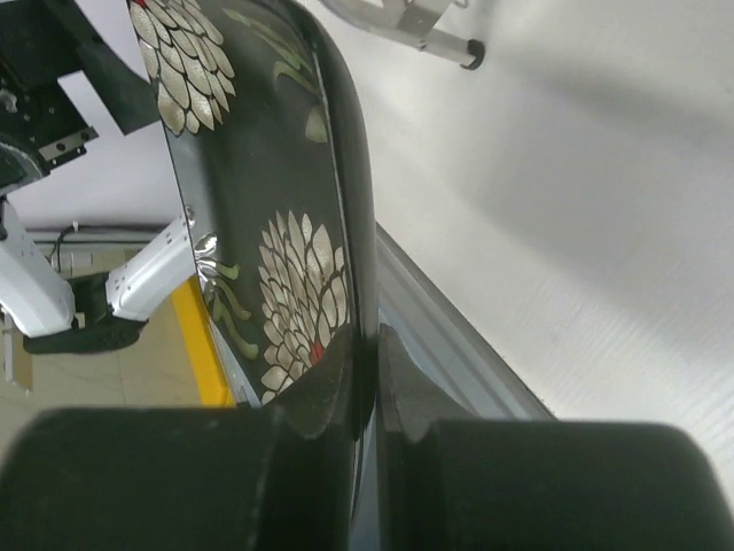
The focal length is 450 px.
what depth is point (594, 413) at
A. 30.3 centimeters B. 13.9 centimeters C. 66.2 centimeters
A.
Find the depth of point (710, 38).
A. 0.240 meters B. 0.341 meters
A.
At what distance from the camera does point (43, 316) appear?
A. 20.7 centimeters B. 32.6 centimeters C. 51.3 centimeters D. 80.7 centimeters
C.
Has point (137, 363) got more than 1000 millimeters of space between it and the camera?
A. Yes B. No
A.
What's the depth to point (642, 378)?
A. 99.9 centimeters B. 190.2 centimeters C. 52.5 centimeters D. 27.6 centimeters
D.
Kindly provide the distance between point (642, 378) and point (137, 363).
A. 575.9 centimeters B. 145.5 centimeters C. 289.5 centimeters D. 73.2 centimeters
C.
